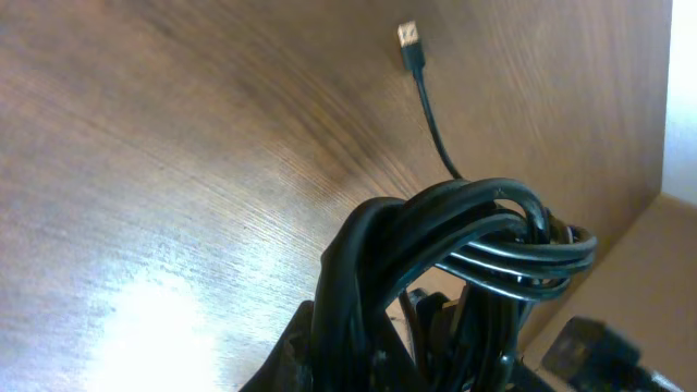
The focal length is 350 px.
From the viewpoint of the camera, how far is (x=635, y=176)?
0.67 m

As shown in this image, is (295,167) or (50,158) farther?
(295,167)

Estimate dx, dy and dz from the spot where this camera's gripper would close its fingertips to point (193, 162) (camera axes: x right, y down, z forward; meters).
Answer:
(-0.099, -0.055, 0.129)

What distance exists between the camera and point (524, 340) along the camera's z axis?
2.615ft

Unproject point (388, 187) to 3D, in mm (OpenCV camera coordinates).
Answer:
(36, -8, 328)

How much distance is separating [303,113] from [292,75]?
0.091 ft

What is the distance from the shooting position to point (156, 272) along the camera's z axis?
0.25 m

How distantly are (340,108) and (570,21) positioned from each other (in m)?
0.27

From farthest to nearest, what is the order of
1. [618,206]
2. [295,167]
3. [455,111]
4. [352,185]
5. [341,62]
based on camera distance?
[618,206] > [455,111] > [352,185] > [295,167] > [341,62]

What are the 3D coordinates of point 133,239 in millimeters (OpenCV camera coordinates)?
(-140, 27, 227)

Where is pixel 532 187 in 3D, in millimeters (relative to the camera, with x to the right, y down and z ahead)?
(245, -12, 472)

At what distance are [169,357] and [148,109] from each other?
8.06 inches

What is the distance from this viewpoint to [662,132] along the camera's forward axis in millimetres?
634

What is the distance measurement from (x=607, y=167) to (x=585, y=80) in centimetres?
23.1

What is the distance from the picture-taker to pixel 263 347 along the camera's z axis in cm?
34.2

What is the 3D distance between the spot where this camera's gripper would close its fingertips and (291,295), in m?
0.25

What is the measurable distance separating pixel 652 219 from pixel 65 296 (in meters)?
1.05

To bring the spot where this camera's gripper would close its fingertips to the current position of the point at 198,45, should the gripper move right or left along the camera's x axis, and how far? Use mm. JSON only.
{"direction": "left", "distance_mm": 83}

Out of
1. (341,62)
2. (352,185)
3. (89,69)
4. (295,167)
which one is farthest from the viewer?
(352,185)

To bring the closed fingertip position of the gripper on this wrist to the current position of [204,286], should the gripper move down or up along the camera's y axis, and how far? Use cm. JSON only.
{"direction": "down", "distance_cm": 3.6}

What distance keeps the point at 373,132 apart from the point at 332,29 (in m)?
0.09

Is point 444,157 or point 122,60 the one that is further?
point 444,157

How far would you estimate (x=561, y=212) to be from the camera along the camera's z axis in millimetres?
562

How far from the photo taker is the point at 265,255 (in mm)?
290

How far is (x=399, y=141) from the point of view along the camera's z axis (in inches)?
12.14

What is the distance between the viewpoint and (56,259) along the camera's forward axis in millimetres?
209

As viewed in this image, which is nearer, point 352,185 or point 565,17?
point 352,185
